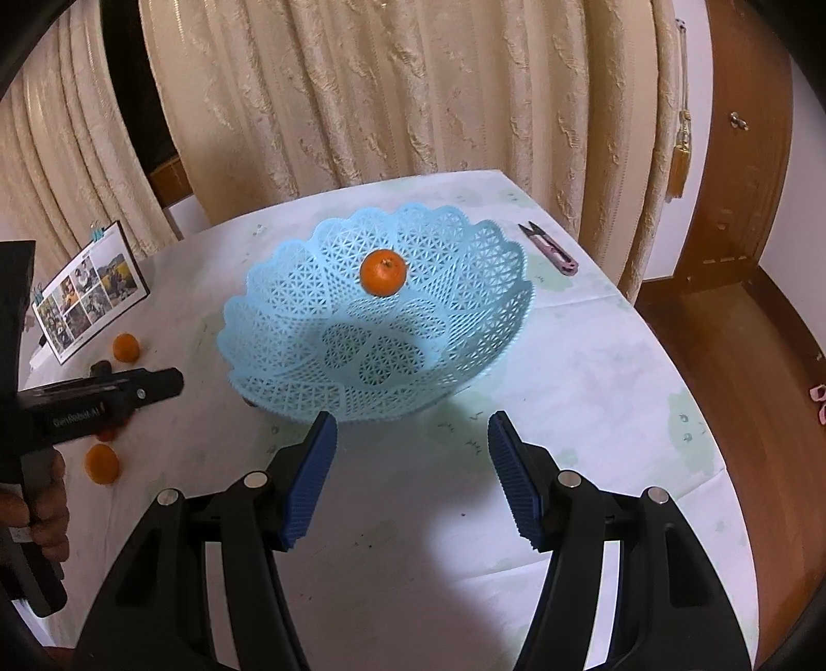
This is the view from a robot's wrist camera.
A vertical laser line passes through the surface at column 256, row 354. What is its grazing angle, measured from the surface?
34°

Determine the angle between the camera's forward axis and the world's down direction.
43°

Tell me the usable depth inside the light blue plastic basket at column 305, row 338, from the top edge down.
50 millimetres

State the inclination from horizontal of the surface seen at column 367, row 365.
1°

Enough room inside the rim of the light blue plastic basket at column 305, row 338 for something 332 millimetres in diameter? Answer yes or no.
no

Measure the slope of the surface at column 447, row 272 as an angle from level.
41°

